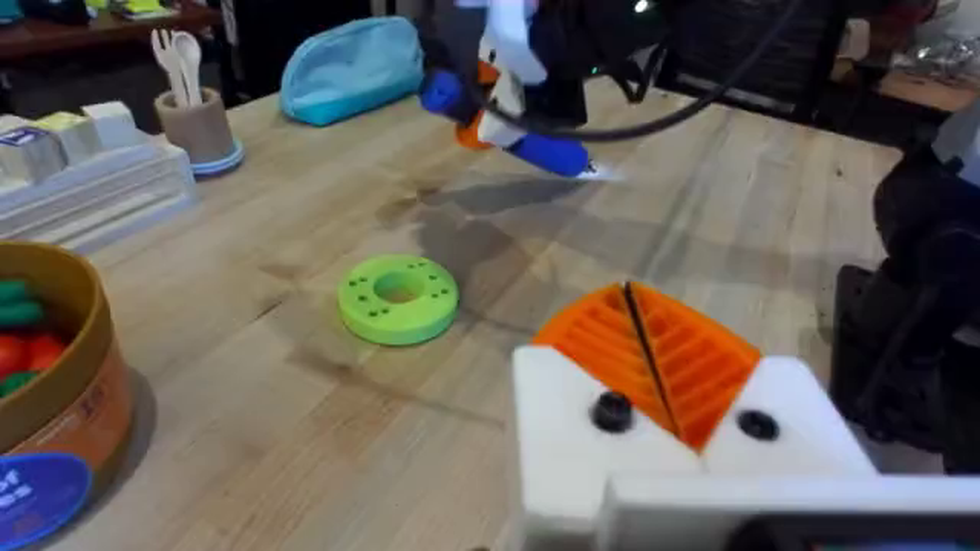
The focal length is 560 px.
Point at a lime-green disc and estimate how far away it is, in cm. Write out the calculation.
Location: (395, 291)
Edges: (339, 300), (457, 300)
Apparent span = 457 - 339 = 118 px
Physical span: about 8.5 cm
Distance from the camera = focal length * physical span / apparent span = 560 * 8.5 / 118 = 40.3 cm
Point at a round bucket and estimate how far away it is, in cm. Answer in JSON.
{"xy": [66, 414], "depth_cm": 24.5}
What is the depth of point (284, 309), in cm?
41.4
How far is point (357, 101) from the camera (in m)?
0.694
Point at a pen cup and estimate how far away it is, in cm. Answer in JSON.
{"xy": [195, 124], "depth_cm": 52.6}
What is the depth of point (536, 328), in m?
0.425
